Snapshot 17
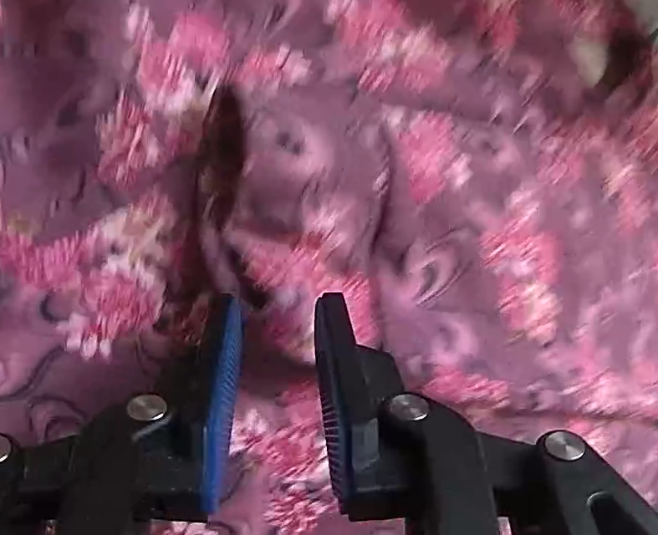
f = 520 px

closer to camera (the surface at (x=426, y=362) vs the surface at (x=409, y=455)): The surface at (x=409, y=455).
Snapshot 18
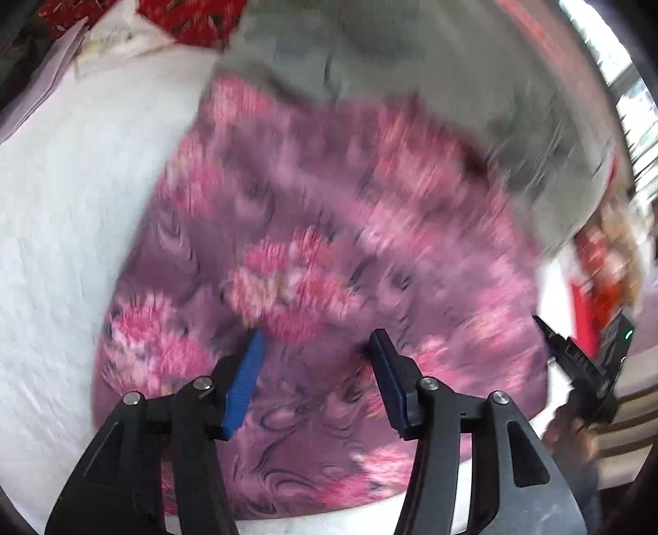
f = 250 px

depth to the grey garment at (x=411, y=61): 14.1 centimetres.
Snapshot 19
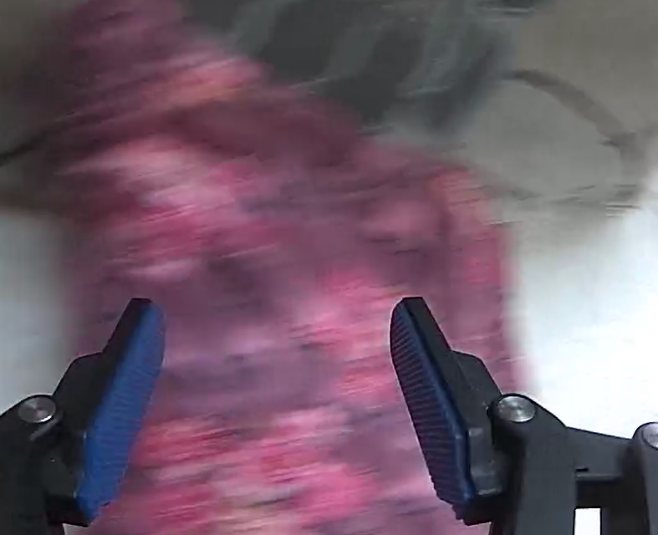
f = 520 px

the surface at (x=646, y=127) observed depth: 25.1 centimetres.
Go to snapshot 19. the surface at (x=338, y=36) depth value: 17.0 centimetres.
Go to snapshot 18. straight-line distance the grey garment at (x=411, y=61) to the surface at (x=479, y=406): 22.7 centimetres.
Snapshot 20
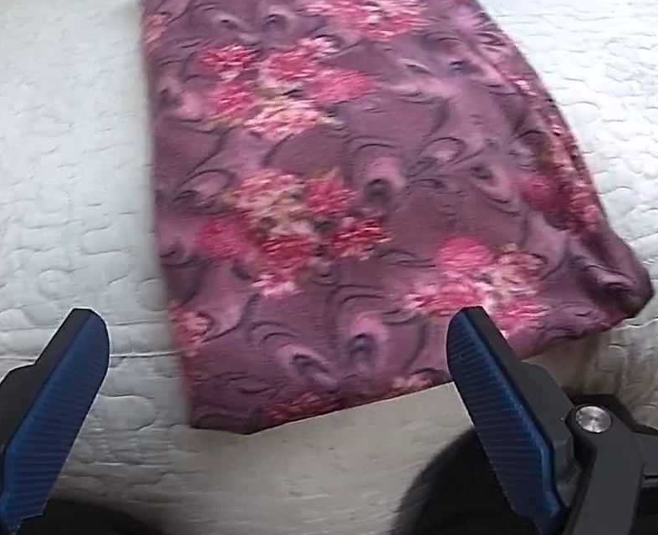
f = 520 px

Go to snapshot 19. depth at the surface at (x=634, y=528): 6.1 centimetres.
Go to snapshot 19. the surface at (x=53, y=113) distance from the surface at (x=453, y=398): 16.3 centimetres.
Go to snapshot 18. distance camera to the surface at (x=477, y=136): 18.3 centimetres.
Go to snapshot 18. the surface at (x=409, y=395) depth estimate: 6.8 centimetres.
